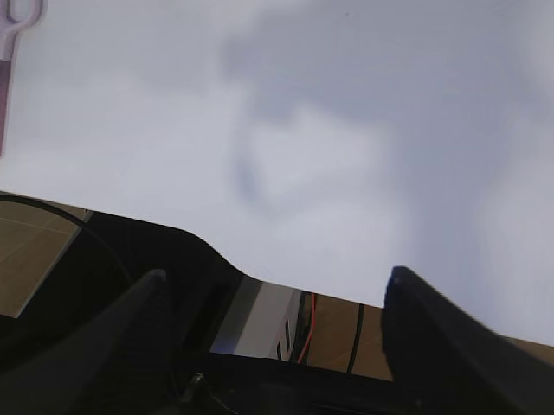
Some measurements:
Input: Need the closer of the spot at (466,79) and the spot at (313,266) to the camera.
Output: the spot at (466,79)
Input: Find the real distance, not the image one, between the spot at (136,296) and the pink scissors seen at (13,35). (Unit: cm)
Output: 24.1 centimetres
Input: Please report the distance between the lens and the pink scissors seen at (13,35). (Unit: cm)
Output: 26.3 centimetres
